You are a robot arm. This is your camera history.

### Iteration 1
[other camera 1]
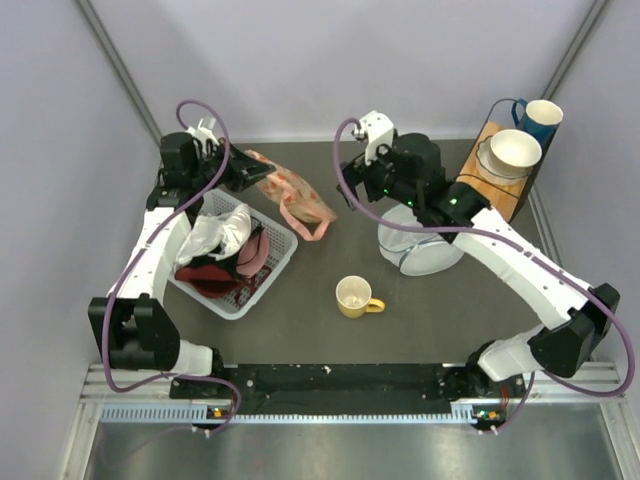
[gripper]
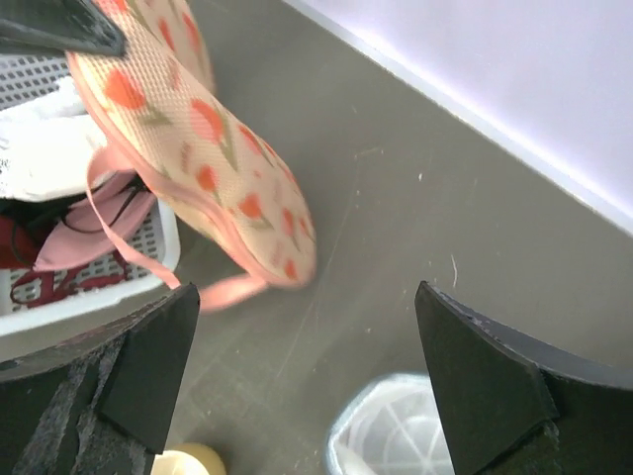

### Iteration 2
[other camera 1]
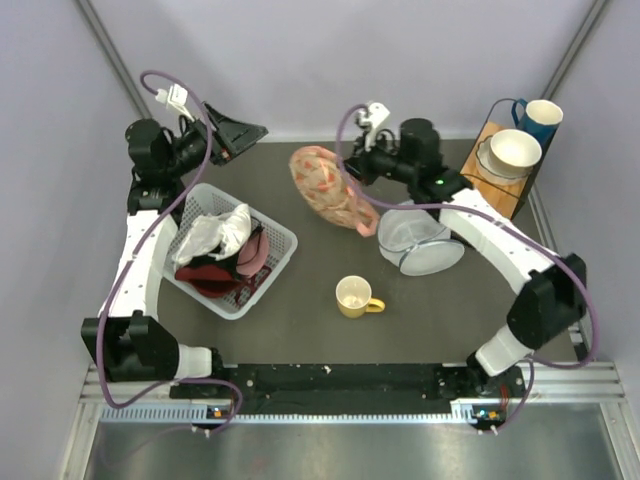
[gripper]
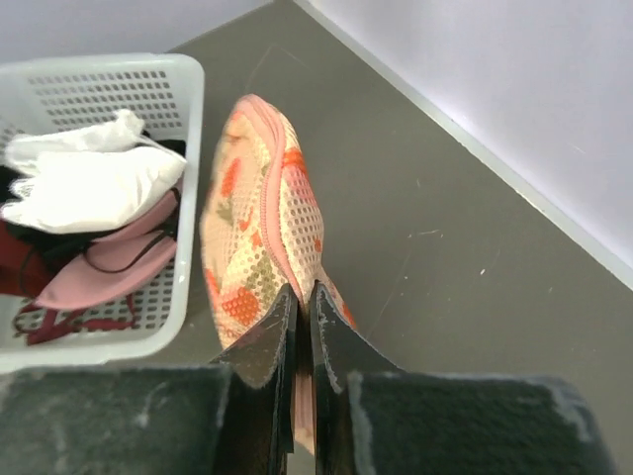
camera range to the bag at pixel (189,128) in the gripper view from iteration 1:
0.248 m
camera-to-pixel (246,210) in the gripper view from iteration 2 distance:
0.168 m
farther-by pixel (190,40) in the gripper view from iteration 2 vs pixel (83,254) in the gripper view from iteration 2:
0.227 m
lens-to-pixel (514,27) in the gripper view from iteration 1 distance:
0.459 m
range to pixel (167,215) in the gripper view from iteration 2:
0.394 m
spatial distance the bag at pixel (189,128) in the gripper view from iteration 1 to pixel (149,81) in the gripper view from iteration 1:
0.035 m
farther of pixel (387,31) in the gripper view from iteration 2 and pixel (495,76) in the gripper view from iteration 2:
pixel (387,31) in the gripper view from iteration 2
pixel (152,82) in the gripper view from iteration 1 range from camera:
0.228 m
